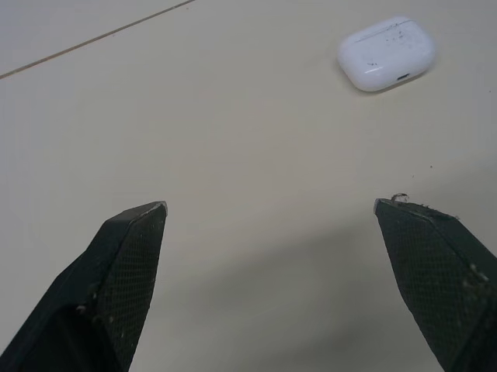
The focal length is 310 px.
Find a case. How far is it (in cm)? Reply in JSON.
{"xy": [384, 53], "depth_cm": 17.2}
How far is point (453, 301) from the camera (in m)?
0.064
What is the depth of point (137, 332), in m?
0.072
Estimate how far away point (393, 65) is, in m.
0.168
